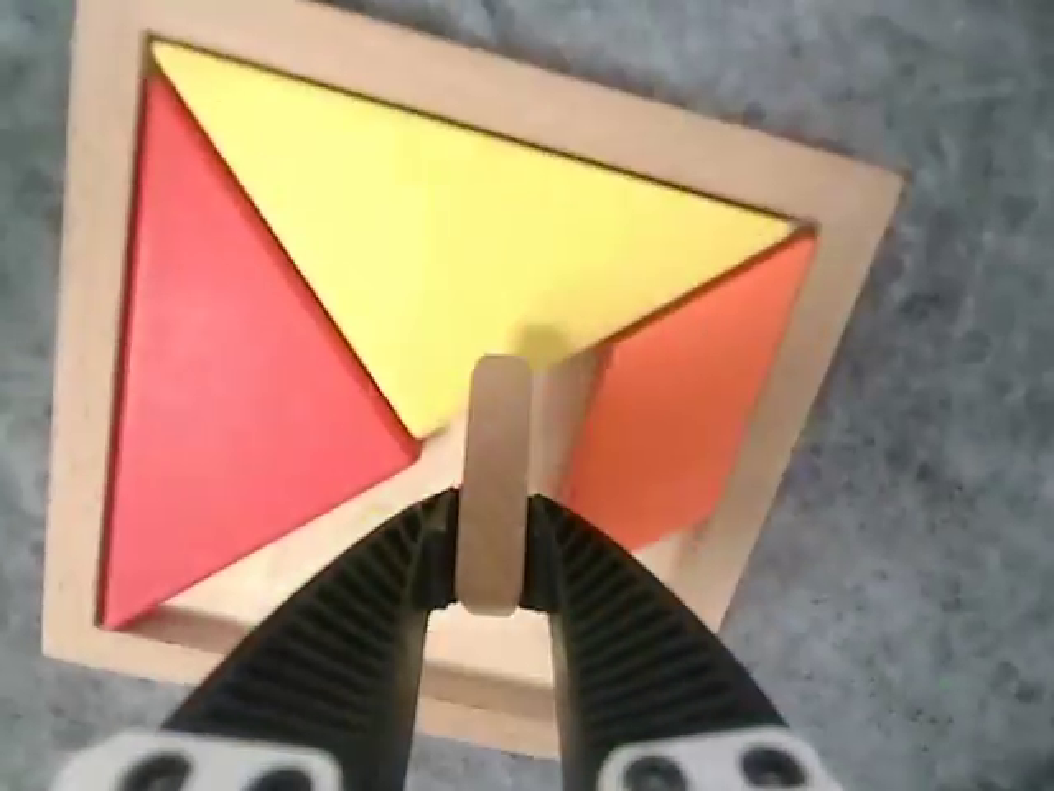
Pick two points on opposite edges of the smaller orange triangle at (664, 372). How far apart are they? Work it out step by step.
True size ≈ 2.6 cm
Endpoints: (609, 352), (752, 406)
Apparent size = √((752 − 609)² + (406 − 352)²) = 153 px
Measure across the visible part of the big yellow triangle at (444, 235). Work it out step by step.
True size ≈ 4.7 cm
Endpoints: (395, 408), (475, 130)
Apparent size = √((475 − 395)² + (408 − 130)²) = 289 px
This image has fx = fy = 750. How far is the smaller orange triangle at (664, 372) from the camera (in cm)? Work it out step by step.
Depth = focal length × true size ÷ apparent size = 750 × 2.6 ÷ 153 = 12.7 cm
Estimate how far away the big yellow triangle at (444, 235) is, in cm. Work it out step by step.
Depth = focal length × true size ÷ apparent size = 750 × 4.7 ÷ 289 = 12.2 cm
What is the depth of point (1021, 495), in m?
0.138
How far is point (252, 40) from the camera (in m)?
0.109
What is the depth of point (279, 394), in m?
0.126
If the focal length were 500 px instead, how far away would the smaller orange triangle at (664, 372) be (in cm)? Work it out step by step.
Depth = focal length × true size ÷ apparent size = 500 × 2.6 ÷ 153 = 8.5 cm
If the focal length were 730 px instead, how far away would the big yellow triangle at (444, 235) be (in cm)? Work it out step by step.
Depth = focal length × true size ÷ apparent size = 730 × 4.7 ÷ 289 = 11.9 cm
